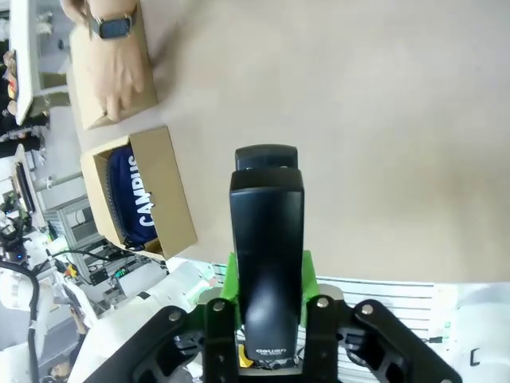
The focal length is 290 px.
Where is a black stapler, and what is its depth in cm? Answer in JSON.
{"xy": [267, 216], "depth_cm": 10.3}
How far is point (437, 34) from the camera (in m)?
0.232
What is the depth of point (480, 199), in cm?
26.0
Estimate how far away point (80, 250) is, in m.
1.779
